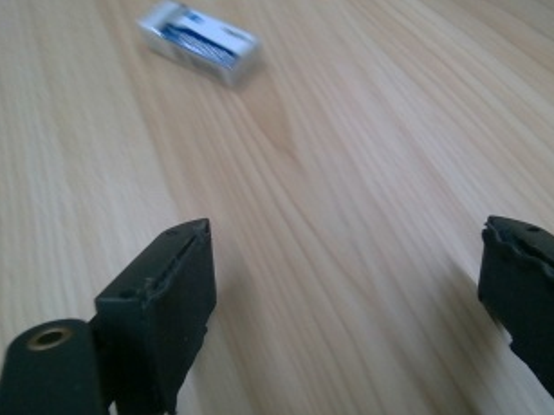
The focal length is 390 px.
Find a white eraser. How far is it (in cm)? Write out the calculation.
Pixel: (192, 38)
Edge pixels: (145, 16), (252, 65)
Span in the image = sqrt((252 - 145)^2 + (65 - 16)^2) = 118 px
True span: about 4.3 cm
Distance = focal length * true span / span in the image = 390 * 4.3 / 118 = 14.2 cm
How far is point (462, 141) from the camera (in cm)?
12.7
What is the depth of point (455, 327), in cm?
9.9
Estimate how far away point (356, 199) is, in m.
0.117
